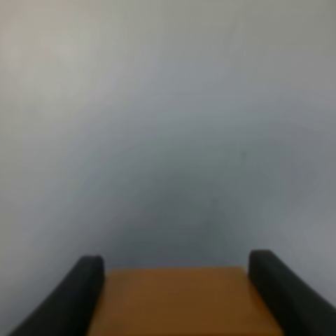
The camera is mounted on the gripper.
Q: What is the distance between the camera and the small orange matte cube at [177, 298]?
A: 11.4 centimeters
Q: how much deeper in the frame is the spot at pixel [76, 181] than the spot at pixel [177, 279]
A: 6.1 centimeters
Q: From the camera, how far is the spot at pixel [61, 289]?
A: 10.7 centimeters
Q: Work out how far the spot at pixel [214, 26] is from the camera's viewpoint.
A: 18.5 centimeters
